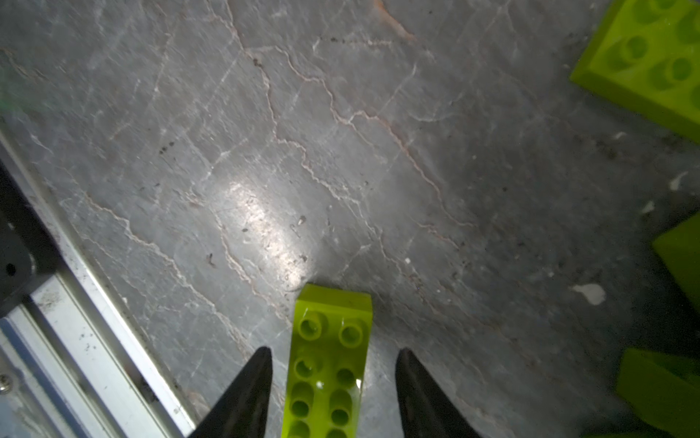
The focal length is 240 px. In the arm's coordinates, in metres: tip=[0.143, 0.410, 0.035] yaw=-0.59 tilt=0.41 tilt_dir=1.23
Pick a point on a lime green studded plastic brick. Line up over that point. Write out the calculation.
Lime green studded plastic brick: pixel (331, 329)
Where the gripper would land: (333, 354)
Gap right in the image ≈ 0.000 m
Gap up in the image ≈ 0.009 m
Image right, in the arm's axes = (cos(yaw), sin(yaw)) = (cos(-0.59), sin(-0.59)) = (0.831, -0.556)
Image up, in the arm's axes = (-sin(yaw), cos(yaw)) = (0.556, 0.831)
Move = gap right × image right + gap up × image up = 0.000 × (0.831, -0.556) + 0.009 × (0.556, 0.831) = (0.005, 0.007) m
New position = tip + move = (0.143, 0.410) + (0.005, 0.007) = (0.148, 0.417) m
Distance to move = √(0.005² + 0.007²) = 0.009 m
Already lined up (within 0.02 m)? 0.009 < 0.02, so yes
